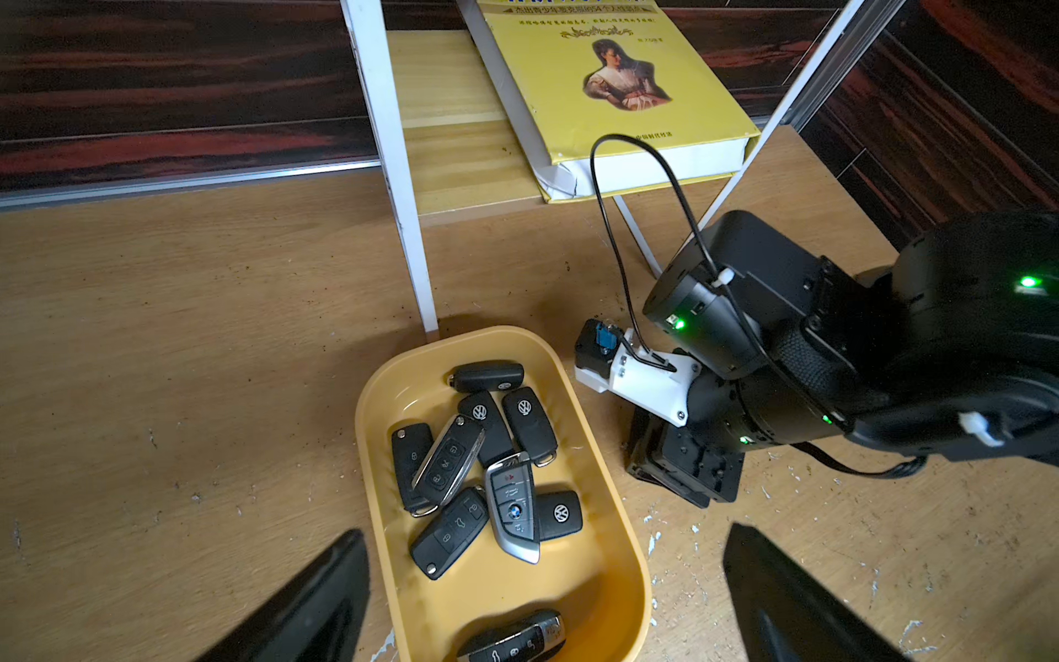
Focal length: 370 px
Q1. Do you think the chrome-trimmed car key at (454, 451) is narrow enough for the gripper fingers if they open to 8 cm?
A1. Yes.

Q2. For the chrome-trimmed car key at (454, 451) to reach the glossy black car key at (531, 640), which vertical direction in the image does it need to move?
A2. Down.

